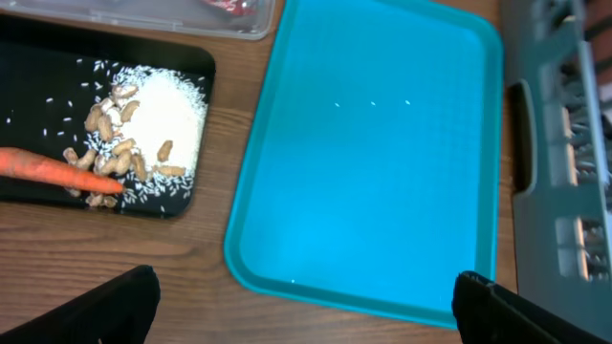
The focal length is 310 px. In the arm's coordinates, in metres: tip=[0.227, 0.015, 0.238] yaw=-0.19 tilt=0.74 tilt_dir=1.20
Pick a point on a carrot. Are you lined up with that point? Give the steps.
Carrot: at (24, 165)
Where the gripper would land, going straight down: (269, 266)
Error right in the picture ≈ -0.234 m
Error up in the picture ≈ 0.090 m
Picture right, in the arm's axes = (cos(yaw), sin(yaw)) = (cos(-0.19), sin(-0.19)) = (0.982, -0.189)
Picture up, in the arm's axes = (-sin(yaw), cos(yaw)) = (0.189, 0.982)
Move = error right * picture right + error up * picture up = -0.234 * (0.982, -0.189) + 0.090 * (0.189, 0.982) = (-0.213, 0.133) m
Target = tip + move = (0.227, 0.015) + (-0.213, 0.133) = (0.014, 0.148) m
Distance to move = sqrt((-0.213)^2 + 0.133^2) = 0.251 m
Lined up (within 0.02 m)? 0.251 >= 0.02, so no
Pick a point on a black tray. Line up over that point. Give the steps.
Black tray: at (43, 47)
Where the gripper would land, going straight down: (269, 266)
Error right in the picture ≈ -0.260 m
Error up in the picture ≈ 0.233 m
Picture right, in the arm's axes = (cos(yaw), sin(yaw)) = (cos(-0.19), sin(-0.19)) = (0.982, -0.189)
Picture up, in the arm's axes = (-sin(yaw), cos(yaw)) = (0.189, 0.982)
Move = error right * picture right + error up * picture up = -0.260 * (0.982, -0.189) + 0.233 * (0.189, 0.982) = (-0.211, 0.278) m
Target = tip + move = (0.227, 0.015) + (-0.211, 0.278) = (0.016, 0.293) m
Distance to move = sqrt((-0.211)^2 + 0.278^2) = 0.349 m
Lined up before moving (within 0.02 m)? 0.349 >= 0.02, so no
